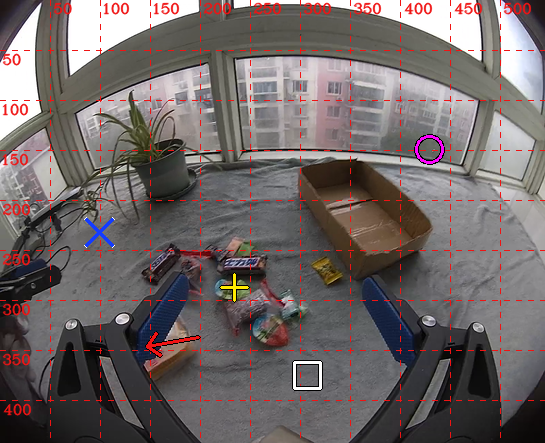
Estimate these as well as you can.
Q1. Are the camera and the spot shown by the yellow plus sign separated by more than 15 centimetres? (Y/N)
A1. Y

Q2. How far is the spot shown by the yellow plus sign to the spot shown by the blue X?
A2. approx 40.6 centimetres

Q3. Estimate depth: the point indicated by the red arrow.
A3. Its depth is about 6.1 centimetres.

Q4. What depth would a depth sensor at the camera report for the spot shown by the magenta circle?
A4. The depth is 55.3 centimetres.

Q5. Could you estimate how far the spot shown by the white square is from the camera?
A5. Looks like 19.4 centimetres.

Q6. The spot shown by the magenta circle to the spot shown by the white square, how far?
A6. Straight line: 74.4 centimetres.

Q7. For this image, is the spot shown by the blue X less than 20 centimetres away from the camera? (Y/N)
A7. N

